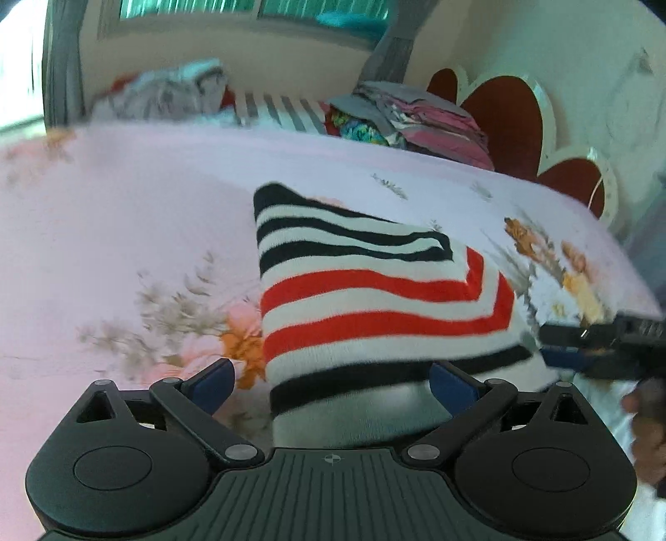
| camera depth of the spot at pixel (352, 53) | 1440 mm |
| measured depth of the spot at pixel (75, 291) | 178 mm |
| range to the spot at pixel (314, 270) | 209 mm |
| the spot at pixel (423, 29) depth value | 1344 mm |
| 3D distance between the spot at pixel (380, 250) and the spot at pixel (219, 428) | 200 mm |
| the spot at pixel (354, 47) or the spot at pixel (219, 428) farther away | the spot at pixel (354, 47) |
